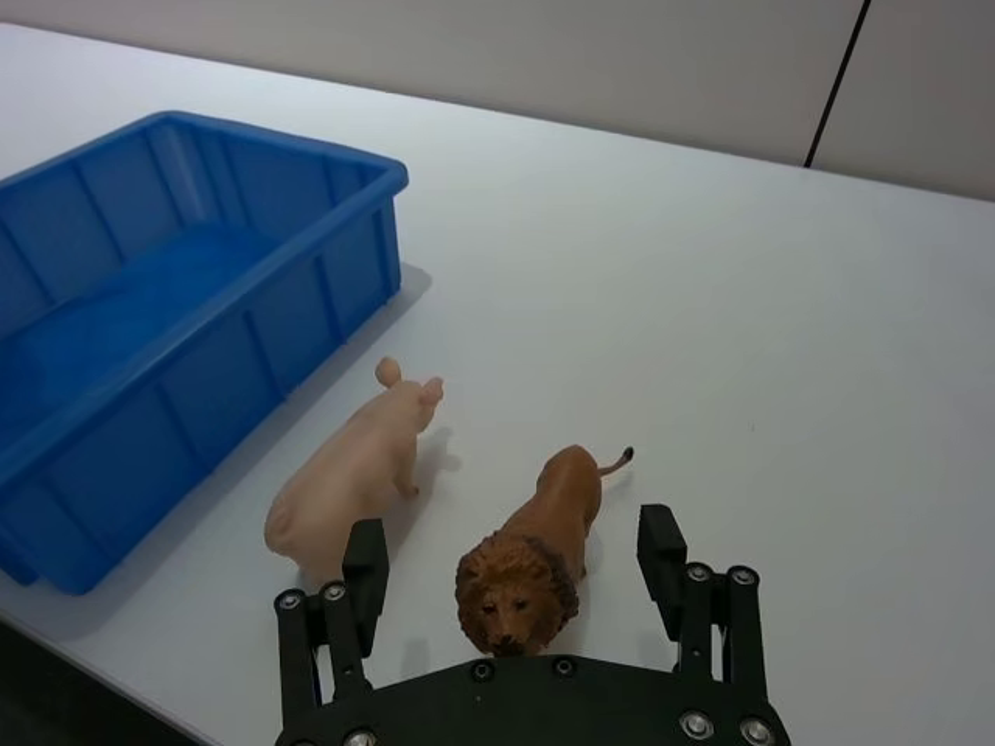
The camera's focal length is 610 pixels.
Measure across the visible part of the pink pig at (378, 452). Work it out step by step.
Actual size ~ 8.8 cm
Endpoints: (294, 562), (438, 377)
Apparent size = sqrt((438 - 294)**2 + (562 - 377)**2) = 234 px
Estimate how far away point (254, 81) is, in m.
0.60
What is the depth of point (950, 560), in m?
0.23
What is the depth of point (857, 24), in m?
0.41
